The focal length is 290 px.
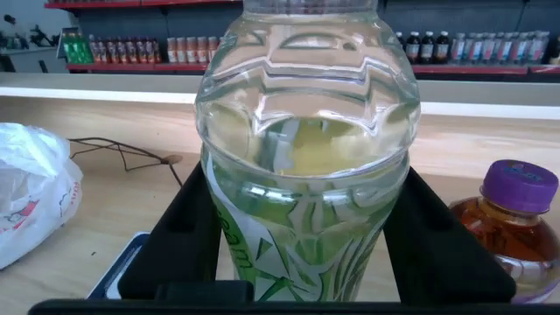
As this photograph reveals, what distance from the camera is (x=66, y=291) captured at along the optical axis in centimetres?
34.9

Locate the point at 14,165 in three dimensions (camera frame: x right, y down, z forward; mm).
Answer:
(-453, 14, 485)

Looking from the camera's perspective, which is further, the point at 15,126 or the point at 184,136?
the point at 184,136

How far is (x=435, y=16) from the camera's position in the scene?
1809mm

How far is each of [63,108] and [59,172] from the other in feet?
1.234

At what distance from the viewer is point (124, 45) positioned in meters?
1.909

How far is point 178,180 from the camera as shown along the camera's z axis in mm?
562

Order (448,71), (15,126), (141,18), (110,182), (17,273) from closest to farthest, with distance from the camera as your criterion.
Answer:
(17,273) → (15,126) → (110,182) → (448,71) → (141,18)

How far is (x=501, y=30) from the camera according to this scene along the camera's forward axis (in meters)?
1.765

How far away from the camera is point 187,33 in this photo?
2.128 metres

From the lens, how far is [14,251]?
0.360 meters

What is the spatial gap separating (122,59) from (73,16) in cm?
72.0

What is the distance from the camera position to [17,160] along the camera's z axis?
47.2 cm

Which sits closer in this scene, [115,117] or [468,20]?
[115,117]

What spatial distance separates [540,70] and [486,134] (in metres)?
1.607

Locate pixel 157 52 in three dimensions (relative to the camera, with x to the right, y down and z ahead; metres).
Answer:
(-0.850, -0.728, 1.975)

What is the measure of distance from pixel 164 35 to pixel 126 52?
35.0 centimetres

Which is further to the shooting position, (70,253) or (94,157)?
(94,157)

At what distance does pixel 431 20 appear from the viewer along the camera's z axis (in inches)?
71.87

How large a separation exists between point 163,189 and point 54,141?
0.185 meters

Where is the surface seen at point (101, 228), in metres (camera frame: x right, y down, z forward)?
(-0.280, 0.112, 0.448)

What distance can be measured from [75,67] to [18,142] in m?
2.073

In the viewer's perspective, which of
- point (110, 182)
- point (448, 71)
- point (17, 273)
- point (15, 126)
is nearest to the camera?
point (17, 273)
